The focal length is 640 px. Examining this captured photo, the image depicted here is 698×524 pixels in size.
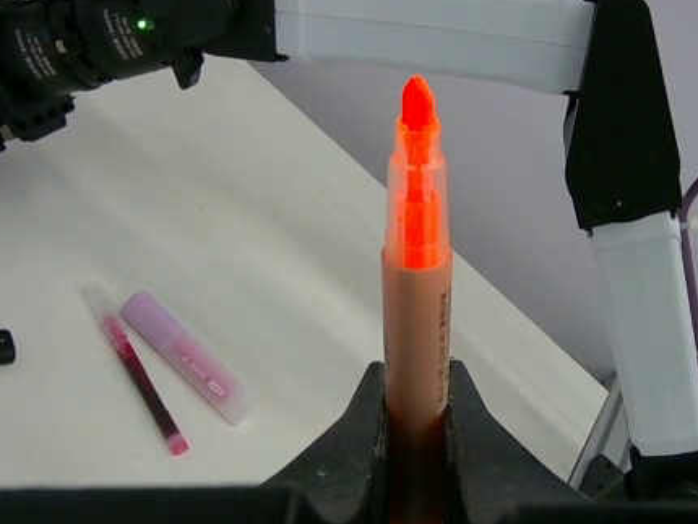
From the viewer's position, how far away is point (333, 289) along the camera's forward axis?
0.620m

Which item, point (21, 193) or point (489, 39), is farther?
point (21, 193)

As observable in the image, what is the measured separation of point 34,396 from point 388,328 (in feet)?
1.166

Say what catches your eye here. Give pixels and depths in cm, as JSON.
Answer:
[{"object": "orange pen", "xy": [416, 312], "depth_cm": 10.2}, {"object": "purple cap", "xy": [151, 322], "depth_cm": 46.3}, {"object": "pink-red pen", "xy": [142, 382], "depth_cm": 43.2}]

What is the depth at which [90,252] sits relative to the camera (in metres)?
0.506

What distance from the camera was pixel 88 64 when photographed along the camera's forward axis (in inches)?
16.75

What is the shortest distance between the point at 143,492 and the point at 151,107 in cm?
71.0

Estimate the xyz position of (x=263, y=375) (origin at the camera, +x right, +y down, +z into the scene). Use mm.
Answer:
(-64, 88, 496)

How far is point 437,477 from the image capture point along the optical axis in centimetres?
11.4

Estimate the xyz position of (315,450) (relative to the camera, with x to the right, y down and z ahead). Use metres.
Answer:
(-0.005, 0.028, 0.095)

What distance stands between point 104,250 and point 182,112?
10.14 inches

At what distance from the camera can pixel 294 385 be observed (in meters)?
0.503

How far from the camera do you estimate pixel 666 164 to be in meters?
0.336

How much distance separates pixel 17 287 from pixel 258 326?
0.172m

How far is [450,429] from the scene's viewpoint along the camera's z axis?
10.3cm

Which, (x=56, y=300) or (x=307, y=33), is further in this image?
(x=56, y=300)

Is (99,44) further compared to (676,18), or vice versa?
(676,18)

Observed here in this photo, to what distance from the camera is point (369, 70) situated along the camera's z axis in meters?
0.887
